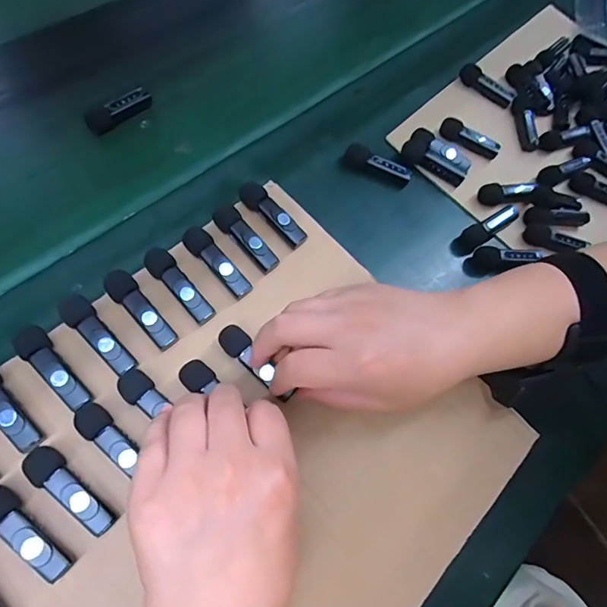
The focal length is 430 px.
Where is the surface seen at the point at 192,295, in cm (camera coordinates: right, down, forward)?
(-7.8, -0.6, 30.8)

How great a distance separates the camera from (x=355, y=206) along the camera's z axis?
0.414m

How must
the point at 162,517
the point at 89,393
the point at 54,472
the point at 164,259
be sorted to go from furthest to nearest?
1. the point at 164,259
2. the point at 89,393
3. the point at 54,472
4. the point at 162,517

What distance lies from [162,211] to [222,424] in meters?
0.226

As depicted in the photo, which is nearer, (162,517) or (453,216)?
(162,517)

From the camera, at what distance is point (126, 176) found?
0.400 meters

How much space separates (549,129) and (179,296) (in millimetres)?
437

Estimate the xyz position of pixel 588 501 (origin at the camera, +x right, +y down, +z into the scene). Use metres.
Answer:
(0.369, 0.256, 0.558)

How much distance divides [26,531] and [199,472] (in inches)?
4.83

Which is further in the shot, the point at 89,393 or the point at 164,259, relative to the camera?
the point at 164,259

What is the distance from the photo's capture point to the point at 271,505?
0.197m

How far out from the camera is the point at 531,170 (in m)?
0.457

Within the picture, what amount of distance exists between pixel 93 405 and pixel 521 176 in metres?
0.455

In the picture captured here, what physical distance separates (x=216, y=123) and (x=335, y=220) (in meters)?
0.148

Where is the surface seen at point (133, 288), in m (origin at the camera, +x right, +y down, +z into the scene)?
(-0.119, -0.011, 0.303)

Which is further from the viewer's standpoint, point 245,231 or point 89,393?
point 245,231

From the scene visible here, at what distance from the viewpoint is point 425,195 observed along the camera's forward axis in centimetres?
42.6

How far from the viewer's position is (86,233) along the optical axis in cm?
36.6

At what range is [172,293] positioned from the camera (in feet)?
1.017

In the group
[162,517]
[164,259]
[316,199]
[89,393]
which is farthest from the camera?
[316,199]

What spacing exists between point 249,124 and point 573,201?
324 millimetres

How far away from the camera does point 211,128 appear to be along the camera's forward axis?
1.366 ft

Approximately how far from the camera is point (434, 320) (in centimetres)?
26.0
